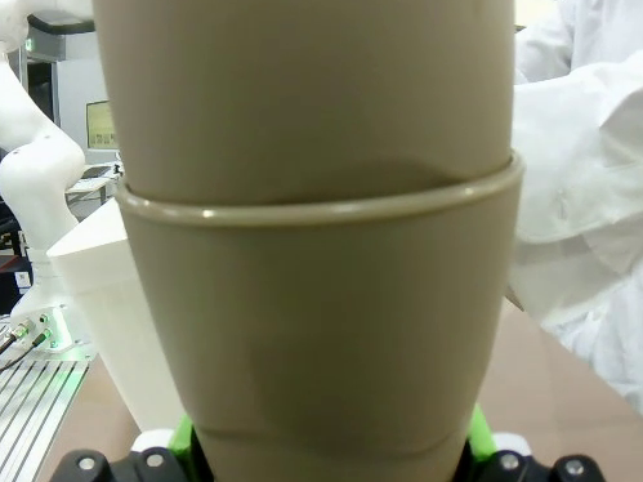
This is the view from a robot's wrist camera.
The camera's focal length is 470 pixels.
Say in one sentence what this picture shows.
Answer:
It shows a close-up of stacked tan cups at my gripper, with a white robot arm and a person in white clothing in the background.
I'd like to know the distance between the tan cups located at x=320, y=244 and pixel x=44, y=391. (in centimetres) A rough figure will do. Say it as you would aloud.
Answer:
eighty-one centimetres
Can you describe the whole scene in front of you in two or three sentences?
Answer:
Two tan cups, one stacked inside the other, fill the middle of my view, just above my gripper's black and bright green fingers. Behind them is a white tapered object on a brown surface, with a white robot arm on the left. On the right is someone dressed in white.
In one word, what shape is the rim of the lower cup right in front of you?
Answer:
Round
